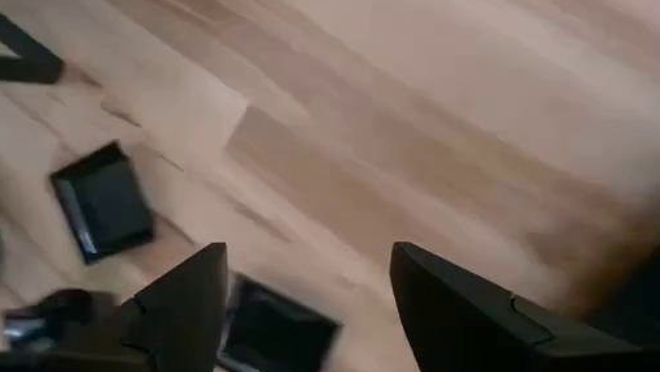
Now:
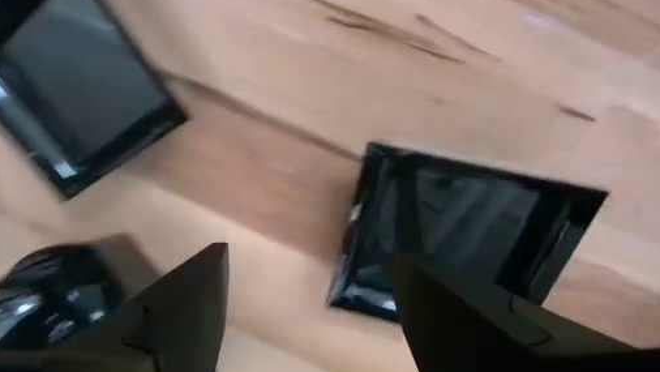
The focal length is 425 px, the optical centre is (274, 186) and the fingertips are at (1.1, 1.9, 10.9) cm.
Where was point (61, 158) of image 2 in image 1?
[90, 241]
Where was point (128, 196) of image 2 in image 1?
[119, 271]
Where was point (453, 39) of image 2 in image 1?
[290, 231]
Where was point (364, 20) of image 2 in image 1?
[250, 211]
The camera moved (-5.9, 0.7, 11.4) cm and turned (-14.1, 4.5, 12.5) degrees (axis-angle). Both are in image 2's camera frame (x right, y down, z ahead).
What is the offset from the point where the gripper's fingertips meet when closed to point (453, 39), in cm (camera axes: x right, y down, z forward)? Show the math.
Match in image 1: (290, 231)
Lens distortion: small
With the camera's turn undone = (290, 231) rotated by (14.1, -4.5, -12.5) degrees = (255, 126)
Shift in x = 255 − 453 = -198 px
Pixels from centre = 255 − 274 = -19 px
Depth = (focal length × move right − pixels from centre × move ahead) / shift = (425 × (-5.9) − (-19) × 11.4) / (-198) = (-2507.5 − (-216.6)) / (-198) = -2290.9 / (-198) = 11.6 cm
Right of the camera = (x − centre x) × depth / focal length = (453 − 274) × 11.6 / 425 = 4.9 cm
Down from the camera = (y − centre y) × depth / focal length = (39 − 186) × 11.6 / 425 = -4.0 cm
Offset = (right, down, depth) − fingertips = (4.9, -4.0, 11.6) − (1.1, 1.9, 10.9) = (3.8, -5.9, 0.7) cm
Between the fingers? no
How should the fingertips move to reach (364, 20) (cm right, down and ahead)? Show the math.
Match in image 1: (250, 211)
Lens distortion: small
With the camera's turn undone = (250, 211) rotated by (14.1, -4.5, -12.5) degrees = (210, 115)
Shift in x = 210 − 364 = -154 px
Pixels from centre = 210 − 274 = -64 px
Depth = (focal length × move right − pixels from centre × move ahead) / shift = (425 × (-5.9) − (-64) × 11.4) / (-154) = (-2507.5 − (-729.6)) / (-154) = -1777.9 / (-154) = 11.5 cm
Right of the camera = (x − centre x) × depth / focal length = (364 − 274) × 11.5 / 425 = 2.4 cm
Down from the camera = (y − centre y) × depth / focal length = (20 − 186) × 11.5 / 425 = -4.5 cm
Offset = (right, down, depth) − fingertips = (2.4, -4.5, 11.5) − (1.1, 1.9, 10.9) = (1.3, -6.4, 0.6) cm
Between the fingers? no
